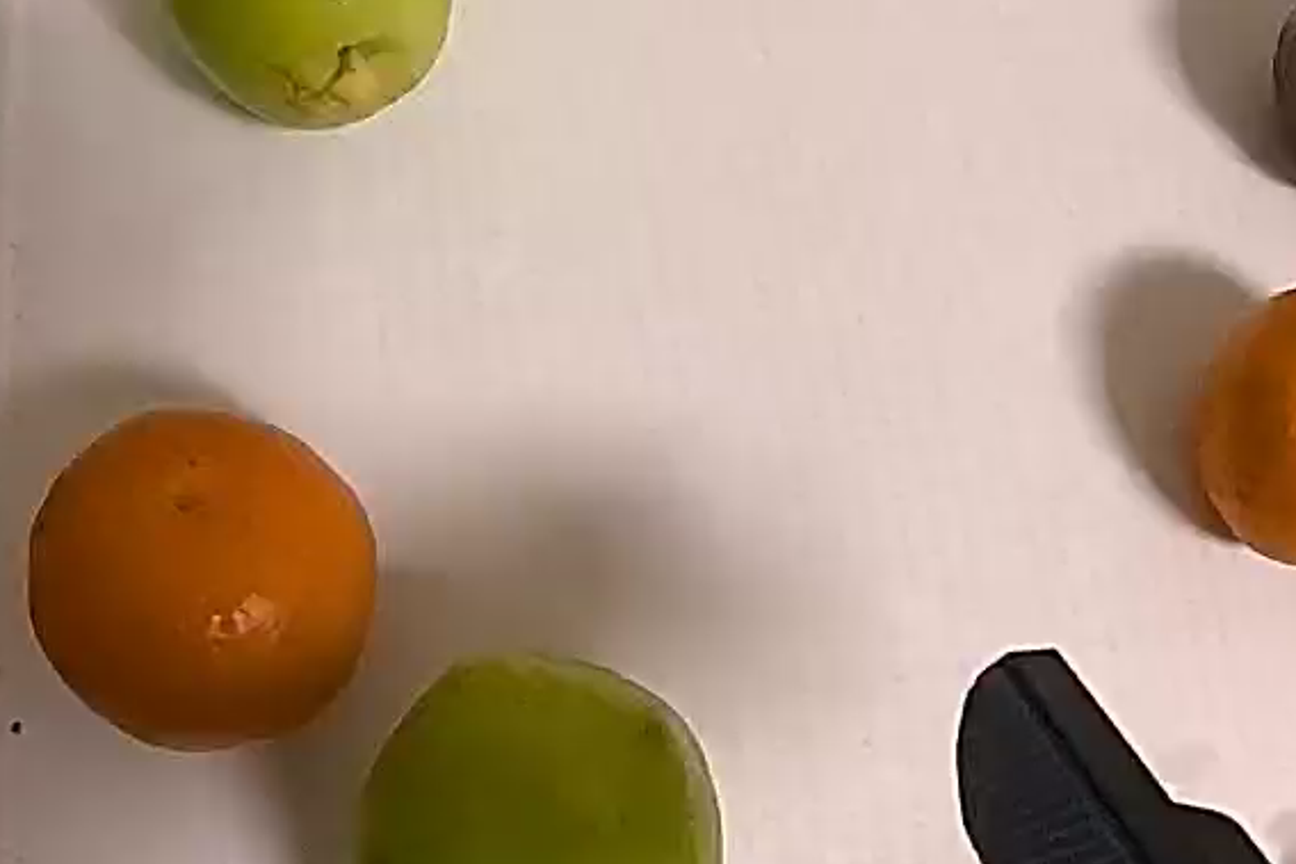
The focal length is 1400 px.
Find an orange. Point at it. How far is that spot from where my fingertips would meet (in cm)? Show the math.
Where the fingertips would meet: pixel (451, 667), depth ≈ 12.9 cm
Orange: pixel (199, 566), depth ≈ 13.7 cm
Forward = object depth - fingertip depth = 13.7 - 12.9 = 0.8 cm
Right of the fingertips ≈ -2.5 cm
Down from the fingertips ≈ -0.8 cm
Straight-line distance = √(forward² + right² + down²) = √(0.8² + (-2.5)² + (-0.8)²) = 2.7 cm
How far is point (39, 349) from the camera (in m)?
0.180
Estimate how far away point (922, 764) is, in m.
0.150
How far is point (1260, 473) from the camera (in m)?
0.142
